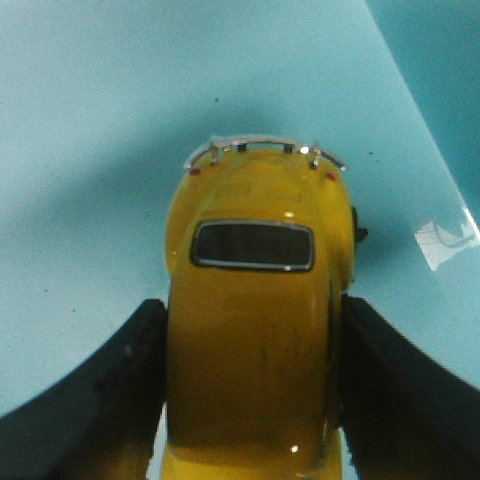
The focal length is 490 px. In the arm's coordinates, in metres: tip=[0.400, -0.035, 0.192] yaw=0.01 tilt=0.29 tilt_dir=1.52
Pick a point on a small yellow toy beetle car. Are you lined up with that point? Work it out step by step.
Small yellow toy beetle car: at (262, 239)
Going straight down, the gripper lands at: (251, 360)
Offset right in the picture ≈ 0.001 m
Offset up in the picture ≈ 0.030 m
Picture right, in the arm's axes = (cos(yaw), sin(yaw)) = (cos(0.01), sin(0.01)) = (1.000, 0.010)
Picture up, in the arm's axes = (-sin(yaw), cos(yaw)) = (-0.010, 1.000)
Move = offset right * picture right + offset up * picture up = 0.001 * (1.000, 0.010) + 0.030 * (-0.010, 1.000) = (0.001, 0.030) m
Target = tip + move = (0.400, -0.035) + (0.001, 0.030) = (0.401, -0.005) m
Length of the move = sqrt(0.001^2 + 0.030^2) = 0.030 m
Lined up (within 0.02 m)? 0.030 >= 0.02, so no
